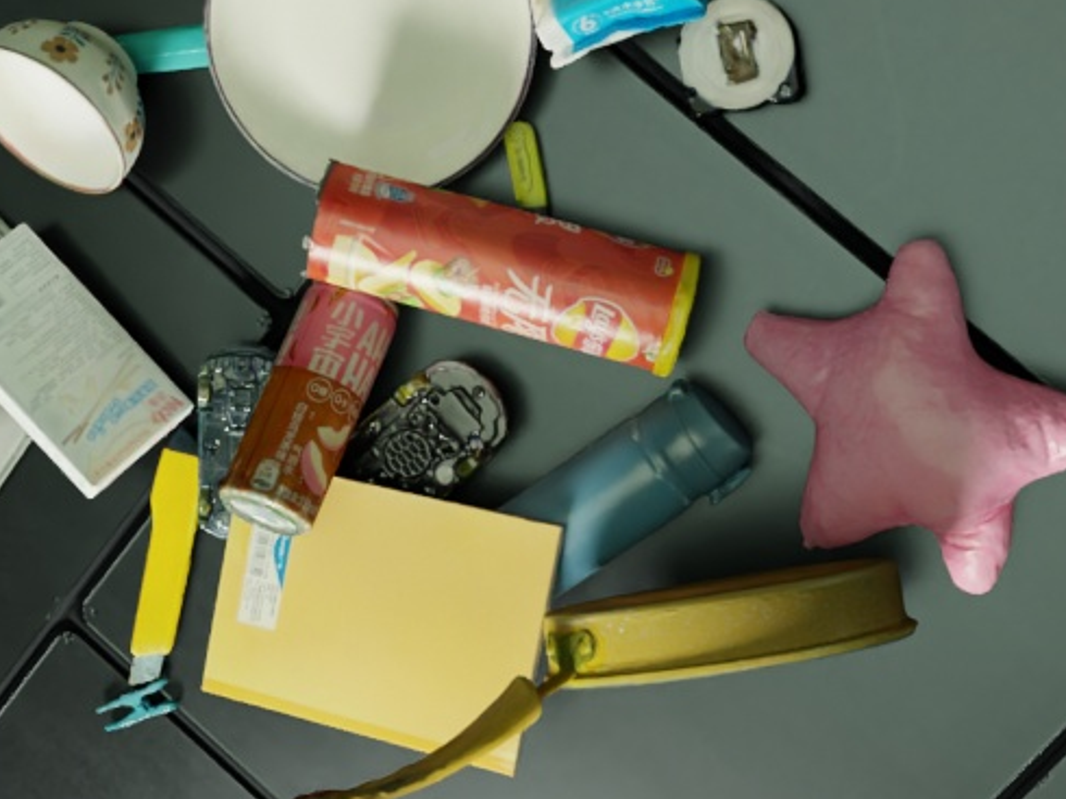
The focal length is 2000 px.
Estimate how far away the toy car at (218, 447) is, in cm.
121.4
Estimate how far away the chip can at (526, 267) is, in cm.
111.8
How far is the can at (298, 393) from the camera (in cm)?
115.4
